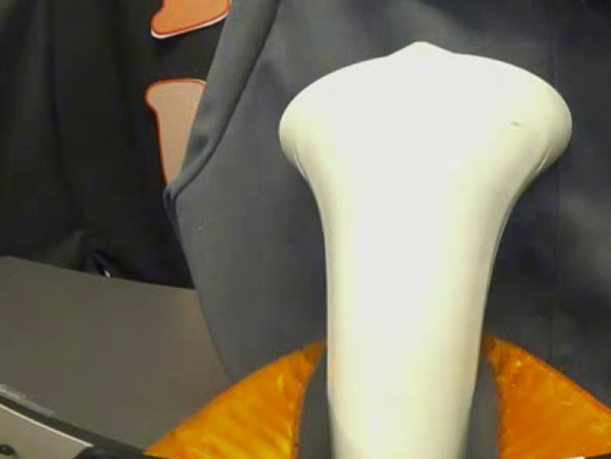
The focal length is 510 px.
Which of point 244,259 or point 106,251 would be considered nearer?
point 244,259

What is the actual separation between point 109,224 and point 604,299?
1098mm

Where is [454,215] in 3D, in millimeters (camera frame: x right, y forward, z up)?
(37, 124, 3)

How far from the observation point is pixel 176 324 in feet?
1.623

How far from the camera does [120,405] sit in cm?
33.9

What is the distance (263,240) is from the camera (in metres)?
0.234

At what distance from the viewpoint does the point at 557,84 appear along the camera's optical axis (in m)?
0.185

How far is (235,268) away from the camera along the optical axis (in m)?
0.232

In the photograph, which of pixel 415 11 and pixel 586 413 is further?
pixel 415 11

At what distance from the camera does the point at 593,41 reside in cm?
17.3

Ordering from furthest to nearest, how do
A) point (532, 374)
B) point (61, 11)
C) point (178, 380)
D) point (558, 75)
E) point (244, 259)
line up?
point (61, 11), point (178, 380), point (244, 259), point (558, 75), point (532, 374)

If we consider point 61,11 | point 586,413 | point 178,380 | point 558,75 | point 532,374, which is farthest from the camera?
point 61,11

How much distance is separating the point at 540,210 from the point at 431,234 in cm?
10.0

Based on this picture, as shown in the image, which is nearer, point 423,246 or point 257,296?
point 423,246

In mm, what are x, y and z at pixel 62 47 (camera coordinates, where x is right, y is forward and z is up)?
(-578, 1007, 434)

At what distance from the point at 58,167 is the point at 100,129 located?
148 millimetres

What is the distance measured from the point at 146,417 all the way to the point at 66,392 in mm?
79

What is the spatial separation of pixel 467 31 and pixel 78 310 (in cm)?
50.2

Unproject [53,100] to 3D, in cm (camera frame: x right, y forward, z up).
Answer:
(-59.6, 104.6, 30.2)

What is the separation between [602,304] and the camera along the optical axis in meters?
0.189

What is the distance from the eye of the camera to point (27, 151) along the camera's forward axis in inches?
38.89

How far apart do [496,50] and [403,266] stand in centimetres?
13.3

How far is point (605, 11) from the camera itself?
0.166 meters
